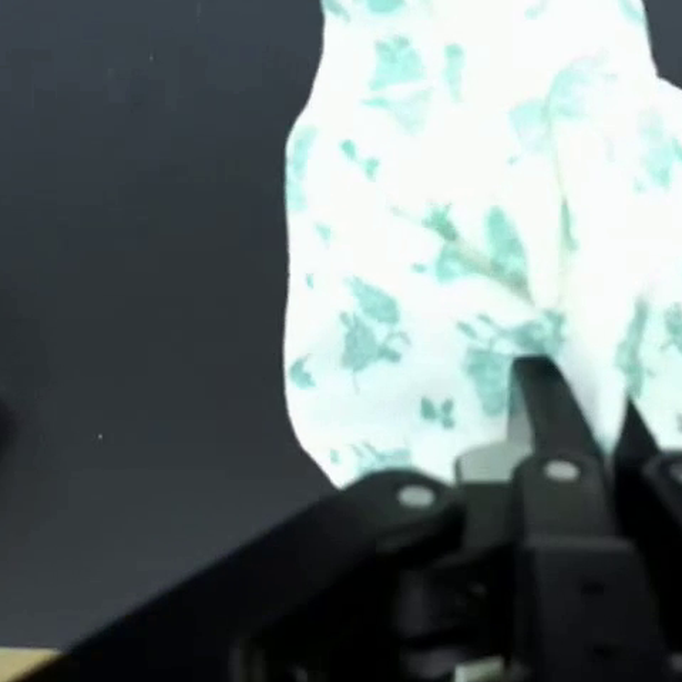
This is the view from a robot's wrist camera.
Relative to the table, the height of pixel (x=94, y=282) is 0cm.
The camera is 44cm above the table.
